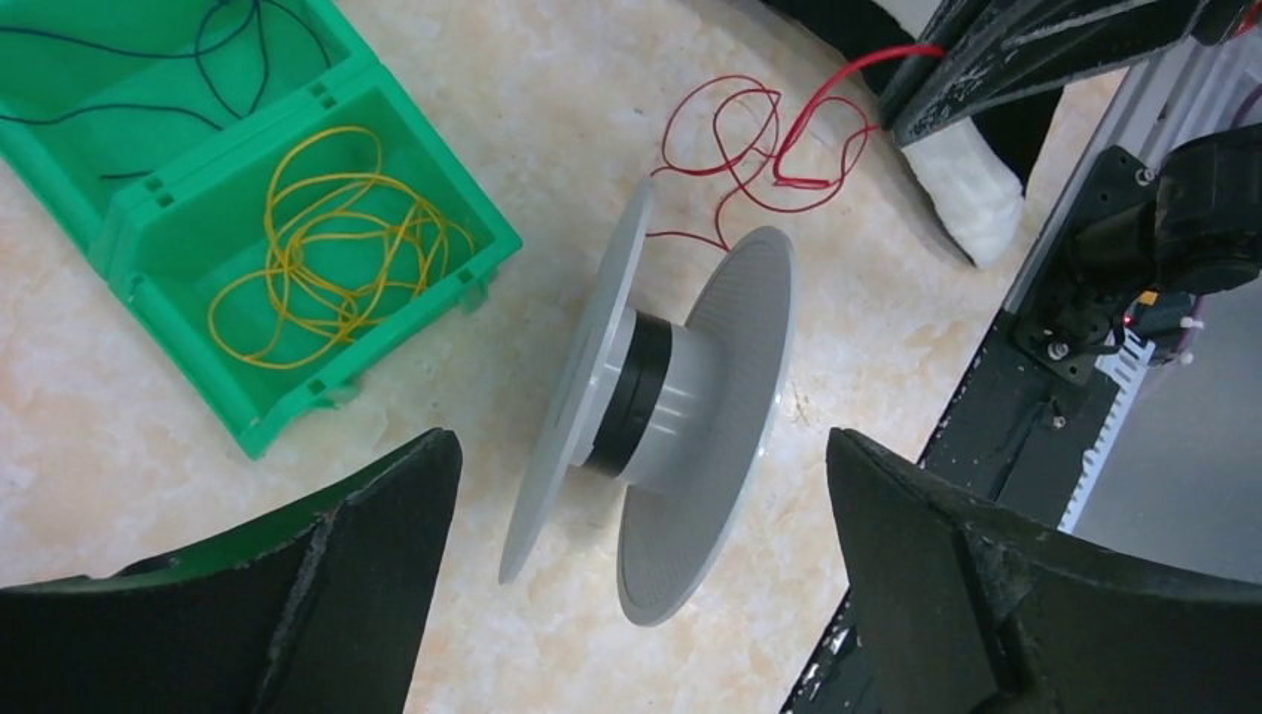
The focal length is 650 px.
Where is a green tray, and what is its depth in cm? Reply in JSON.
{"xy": [164, 229], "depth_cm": 31.0}
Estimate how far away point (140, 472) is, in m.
0.354
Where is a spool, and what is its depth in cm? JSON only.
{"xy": [668, 387], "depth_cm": 27.8}
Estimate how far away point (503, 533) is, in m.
0.391
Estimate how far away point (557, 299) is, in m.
0.415
